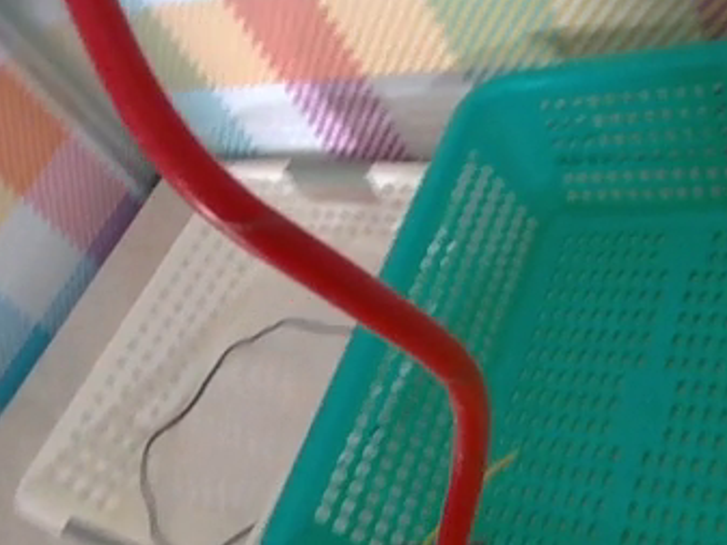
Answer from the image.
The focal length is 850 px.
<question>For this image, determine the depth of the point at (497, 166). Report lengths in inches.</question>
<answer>about 21.6 inches</answer>
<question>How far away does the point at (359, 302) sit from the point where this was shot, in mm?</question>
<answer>about 62 millimeters</answer>
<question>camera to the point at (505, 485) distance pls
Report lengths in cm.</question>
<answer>about 47.5 centimeters</answer>
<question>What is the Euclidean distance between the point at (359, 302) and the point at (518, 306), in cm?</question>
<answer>about 49.2 centimeters</answer>
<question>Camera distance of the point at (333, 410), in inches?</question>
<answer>about 17.5 inches</answer>
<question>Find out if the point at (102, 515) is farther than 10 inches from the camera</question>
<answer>yes</answer>
